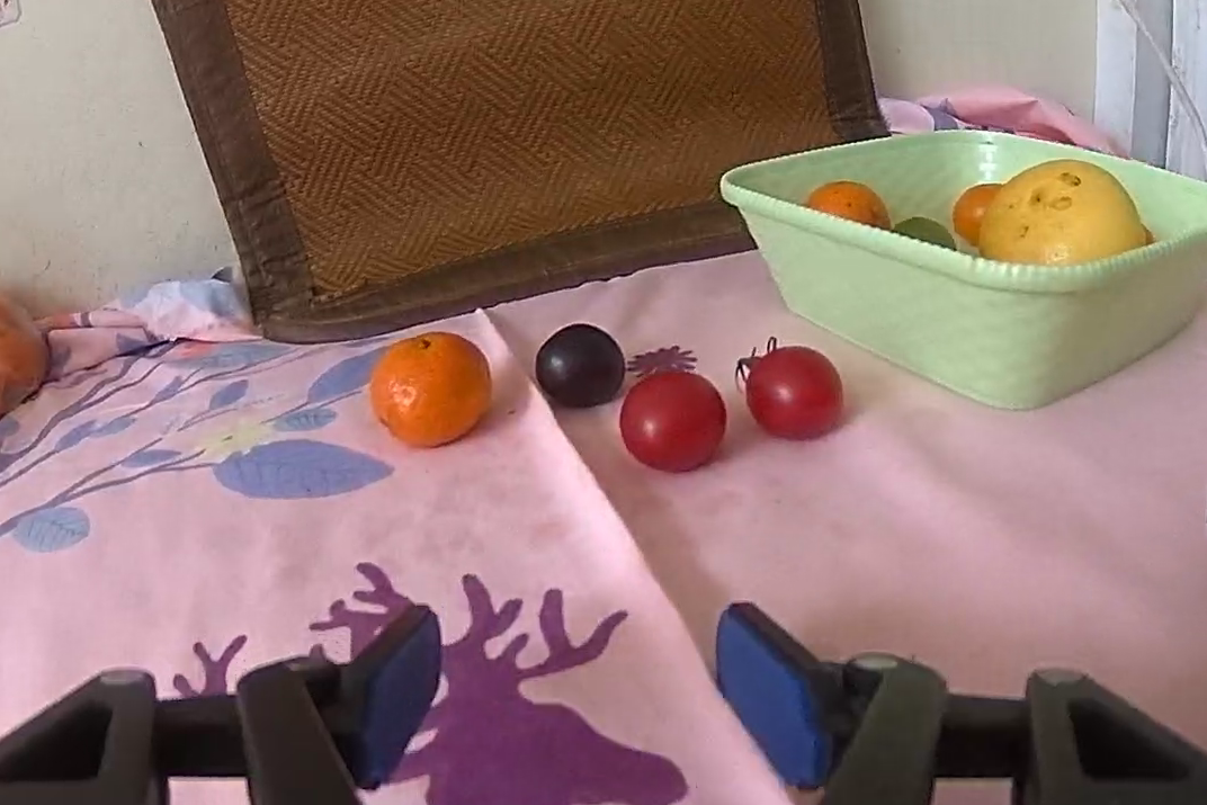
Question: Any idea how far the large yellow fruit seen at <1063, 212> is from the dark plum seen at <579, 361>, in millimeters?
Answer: around 175 millimeters

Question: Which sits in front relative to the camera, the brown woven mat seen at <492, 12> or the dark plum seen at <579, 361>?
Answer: the dark plum

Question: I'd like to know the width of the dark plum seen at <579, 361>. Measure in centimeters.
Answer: around 3.0 centimeters

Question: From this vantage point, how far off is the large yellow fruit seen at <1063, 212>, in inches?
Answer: around 9.7 inches

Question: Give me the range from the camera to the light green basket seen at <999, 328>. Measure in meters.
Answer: around 0.224 meters

